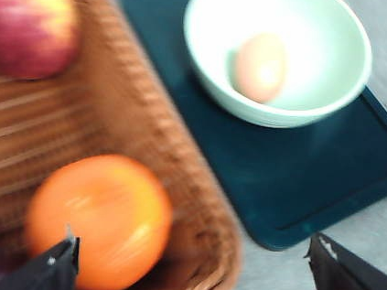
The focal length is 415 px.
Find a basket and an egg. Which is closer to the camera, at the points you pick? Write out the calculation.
Basket: pixel (125, 112), depth ≈ 28.3 cm
Egg: pixel (261, 66), depth ≈ 34.6 cm
Compare the depths: 28.3 < 34.6
Closer: basket
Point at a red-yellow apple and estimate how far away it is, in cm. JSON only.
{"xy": [18, 18], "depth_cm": 25.9}
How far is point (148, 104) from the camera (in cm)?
26.1
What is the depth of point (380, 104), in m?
0.37
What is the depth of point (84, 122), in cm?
30.9
